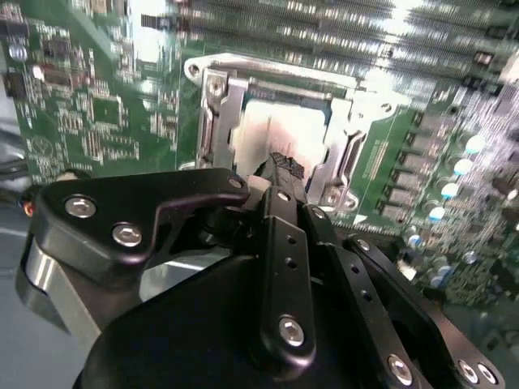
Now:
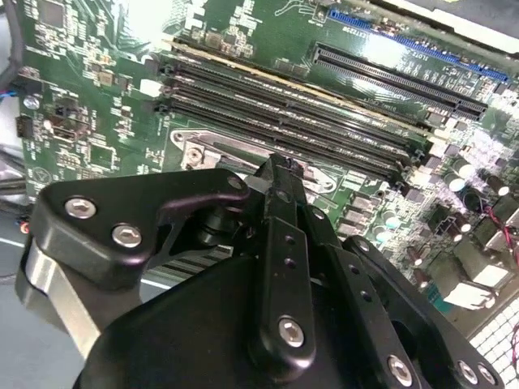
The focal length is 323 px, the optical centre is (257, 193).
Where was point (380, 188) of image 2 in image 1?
[454, 102]
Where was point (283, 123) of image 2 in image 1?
[323, 26]
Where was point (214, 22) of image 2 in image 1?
out of view
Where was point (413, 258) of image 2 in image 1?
[505, 190]
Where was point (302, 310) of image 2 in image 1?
on the gripper
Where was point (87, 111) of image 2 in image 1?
[83, 53]
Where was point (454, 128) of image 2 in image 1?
out of view
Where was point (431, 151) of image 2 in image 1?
out of view
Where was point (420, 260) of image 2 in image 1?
[515, 192]
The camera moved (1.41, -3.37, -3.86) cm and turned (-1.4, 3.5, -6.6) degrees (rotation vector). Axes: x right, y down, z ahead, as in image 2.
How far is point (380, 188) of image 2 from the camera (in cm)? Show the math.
Same point in image 1: (454, 102)
Lens distortion: small
Without the rotation = (454, 102) rotated by (1.4, -3.5, 6.6) degrees = (438, 118)
Parallax in y = 118 - 188 = -70 px
Pixels from centre = 118 - 193 = -75 px
Depth = (focal length * move down - pixels from centre * move ahead) / parallax = (323 * (-3.37) - (-75) * (-3.86)) / (-70) = (-1088.51 - 289.5) / (-70) = -1378.01 / (-70) = 19.7 cm
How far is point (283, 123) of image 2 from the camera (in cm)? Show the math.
Same point in image 1: (323, 26)
Lens distortion: small
Without the rotation = (323, 26) rotated by (1.4, -3.5, 6.6) degrees = (323, 26)
Parallax in y = 26 - 123 = -97 px
Pixels from centre = 26 - 193 = -167 px
Depth = (focal length * move down - pixels from centre * move ahead) / parallax = (323 * (-3.37) - (-167) * (-3.86)) / (-97) = (-1088.51 - 644.62) / (-97) = -1733.13 / (-97) = 17.9 cm
